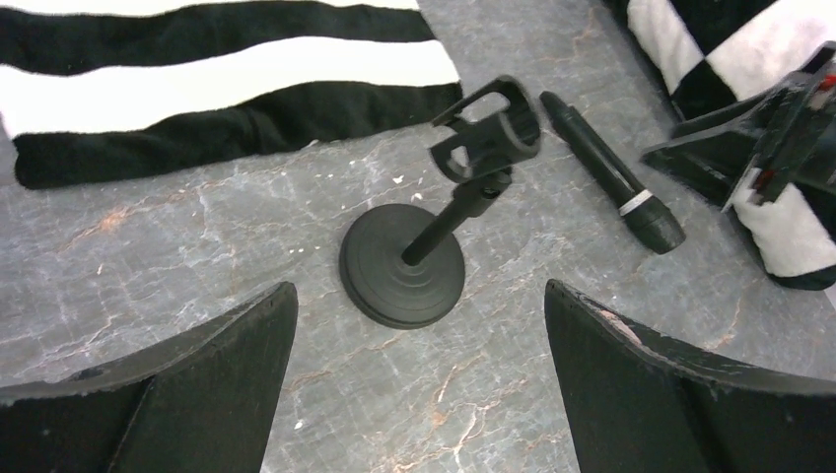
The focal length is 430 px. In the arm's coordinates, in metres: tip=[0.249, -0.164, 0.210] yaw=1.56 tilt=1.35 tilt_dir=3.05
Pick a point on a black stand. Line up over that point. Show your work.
Black stand: pixel (401, 258)
Going straight down, the gripper lands at: (327, 373)
Error right in the picture ≈ 0.049 m
Error up in the picture ≈ 0.092 m
Picture right, in the arm's axes = (cos(yaw), sin(yaw)) = (cos(1.56), sin(1.56)) = (0.011, 1.000)
Picture up, in the arm's axes = (-sin(yaw), cos(yaw)) = (-1.000, 0.011)
Move = error right · picture right + error up · picture up = 0.049 · (0.011, 1.000) + 0.092 · (-1.000, 0.011) = (-0.091, 0.050) m
Goal = tip + move = (0.249, -0.164) + (-0.091, 0.050) = (0.158, -0.114) m
Length of the move = √((-0.091)² + 0.050²) = 0.104 m
Lined up already (within 0.02 m)? 0.104 ≥ 0.02, so no
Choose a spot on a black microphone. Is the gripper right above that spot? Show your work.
Black microphone: pixel (652, 222)
Going straight down, the gripper lands at: (327, 373)
Error right in the picture ≈ 0.334 m
Error up in the picture ≈ 0.173 m
Picture right, in the arm's axes = (cos(yaw), sin(yaw)) = (cos(1.56), sin(1.56)) = (0.011, 1.000)
Picture up, in the arm's axes = (-sin(yaw), cos(yaw)) = (-1.000, 0.011)
Move = error right · picture right + error up · picture up = 0.334 · (0.011, 1.000) + 0.173 · (-1.000, 0.011) = (-0.169, 0.336) m
Goal = tip + move = (0.249, -0.164) + (-0.169, 0.336) = (0.080, 0.172) m
Length of the move = √((-0.169)² + 0.336²) = 0.376 m
Lined up (within 0.02 m)? 0.376 ≥ 0.02, so no
